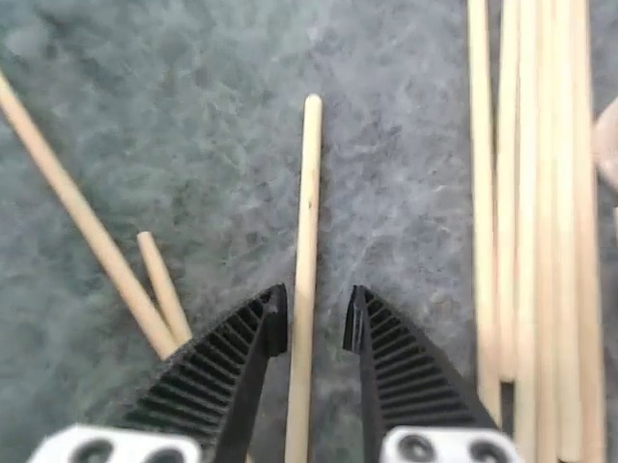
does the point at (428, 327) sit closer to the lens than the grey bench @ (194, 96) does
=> yes
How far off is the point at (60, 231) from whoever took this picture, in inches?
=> 5.6 inches
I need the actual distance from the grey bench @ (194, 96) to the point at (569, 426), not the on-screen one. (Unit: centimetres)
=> 15.4 centimetres
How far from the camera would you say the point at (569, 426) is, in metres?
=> 0.120 metres
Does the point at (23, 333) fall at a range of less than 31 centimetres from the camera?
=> yes
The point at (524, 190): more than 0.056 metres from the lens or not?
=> yes
